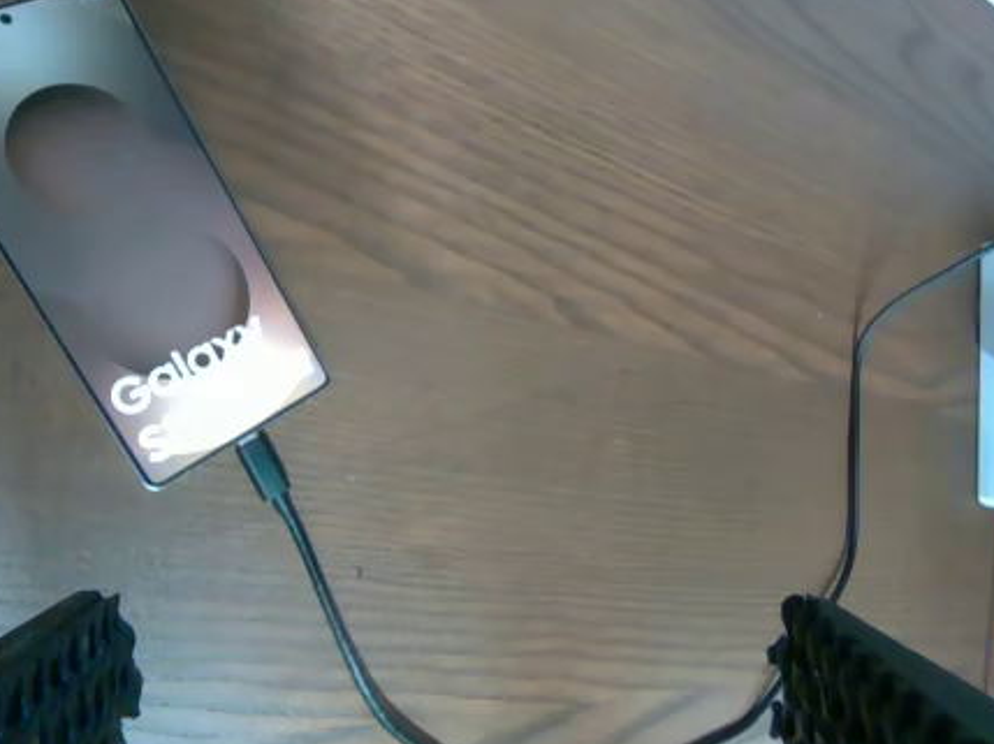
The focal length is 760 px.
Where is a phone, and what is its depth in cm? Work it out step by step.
Location: (31, 79)
Opposite edges: (13, 267), (205, 151)
Size in the image = sqrt((205 - 13)^2 + (267 - 151)^2) = 224 px
Physical size ≈ 7.5 cm
Depth = focal length * physical size / size in the image = 760 * 7.5 / 224 = 25.4 cm
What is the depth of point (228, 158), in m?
0.286
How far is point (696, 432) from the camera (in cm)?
41.3
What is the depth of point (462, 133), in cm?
34.3
